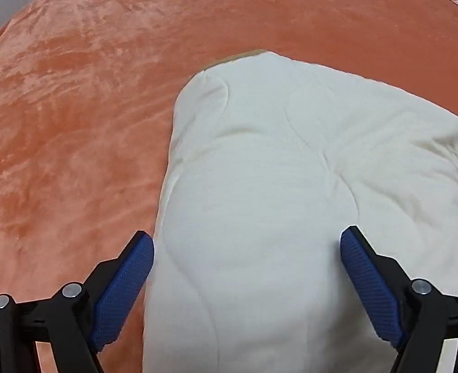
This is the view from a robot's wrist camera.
which one closer to camera, the orange bed cover at <54, 95> or the cream quilted padded garment at <304, 204>?
Answer:
the cream quilted padded garment
How far does the surface at <56, 121> lie from the point of view of this shot?
Answer:
about 23.5 cm
Depth to the surface at <15, 112>, please.
Answer:
about 23.5 cm
Which has more distance from the camera: the surface at <163, 353> or the surface at <430, 26>?
Answer:
the surface at <430, 26>
